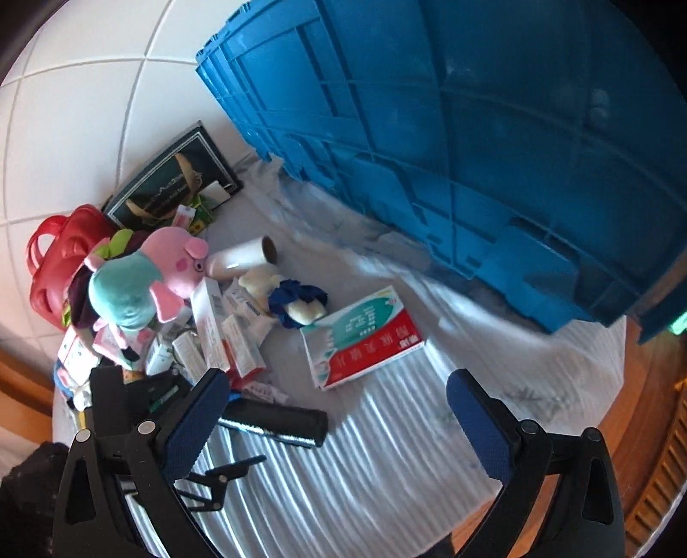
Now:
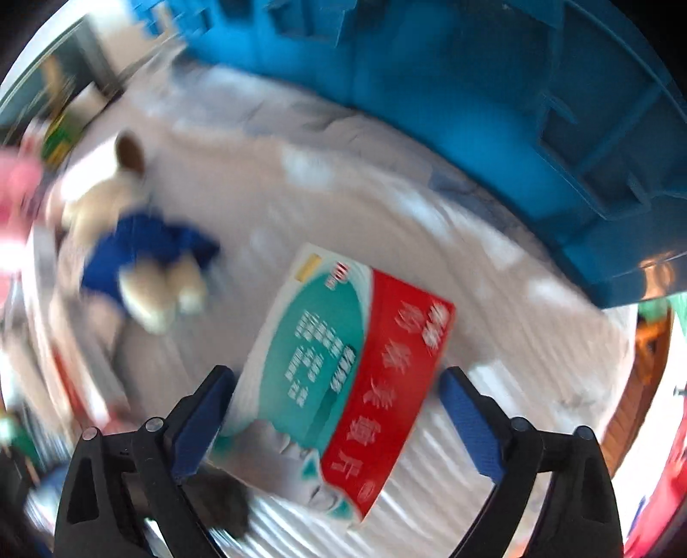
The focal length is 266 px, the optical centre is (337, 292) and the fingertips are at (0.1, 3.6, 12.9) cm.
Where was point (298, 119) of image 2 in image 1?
[363, 234]
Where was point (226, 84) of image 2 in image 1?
[319, 202]
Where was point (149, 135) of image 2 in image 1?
[275, 235]
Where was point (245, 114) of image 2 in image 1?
[333, 228]
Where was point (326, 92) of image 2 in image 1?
[377, 216]
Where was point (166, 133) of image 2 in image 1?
[288, 237]
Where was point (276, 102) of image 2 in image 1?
[350, 221]
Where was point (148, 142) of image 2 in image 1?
[276, 240]
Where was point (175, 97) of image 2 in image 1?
[288, 208]
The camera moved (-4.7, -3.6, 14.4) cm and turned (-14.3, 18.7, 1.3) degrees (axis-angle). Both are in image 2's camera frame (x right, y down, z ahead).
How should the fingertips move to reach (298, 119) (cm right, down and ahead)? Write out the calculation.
In image 1: (363, 234)
Lens distortion: too large to triangulate
Depth: about 14.7 cm
Right of the camera: about -2.6 cm
Down from the camera: about -11.4 cm
Offset = (right, down, depth) - fingertips = (-2.6, -11.4, 14.7) - (0.1, 3.6, 12.9) = (-2.7, -15.0, 1.8) cm
Between the fingers? no
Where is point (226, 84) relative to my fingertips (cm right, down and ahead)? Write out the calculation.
In image 1: (319, 202)
Lens distortion: too large to triangulate
Depth: about 16.4 cm
Right of the camera: about -9.8 cm
Down from the camera: about -18.3 cm
Offset = (right, down, depth) - fingertips = (-9.8, -18.3, 16.4) - (0.1, 3.6, 12.9) = (-9.9, -21.9, 3.5) cm
Between the fingers? no
